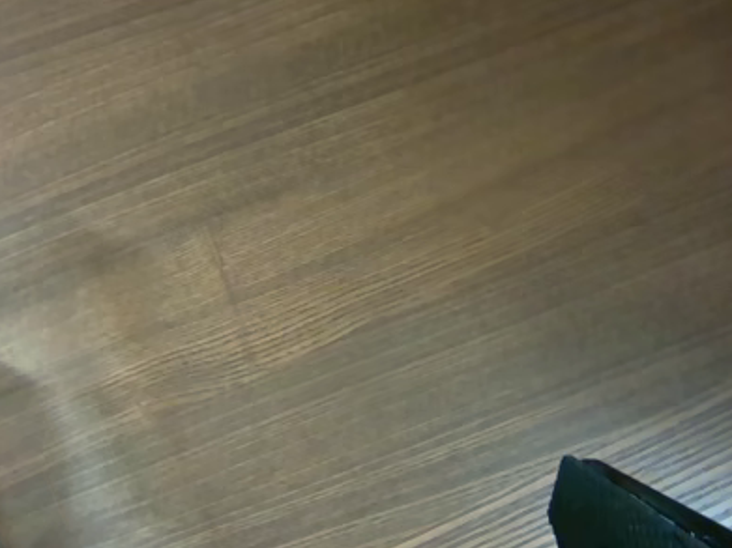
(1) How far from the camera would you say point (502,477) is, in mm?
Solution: It's about 364 millimeters away.
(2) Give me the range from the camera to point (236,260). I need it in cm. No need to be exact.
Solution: Close to 38 centimeters.
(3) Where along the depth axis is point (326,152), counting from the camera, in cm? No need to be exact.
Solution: The camera is 41 centimeters from point (326,152).
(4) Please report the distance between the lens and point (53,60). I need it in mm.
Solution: 407 millimeters or so.
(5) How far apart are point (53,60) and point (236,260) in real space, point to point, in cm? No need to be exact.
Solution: It comes to 20 centimeters.
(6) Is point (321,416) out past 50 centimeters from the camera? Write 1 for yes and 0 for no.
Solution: 0
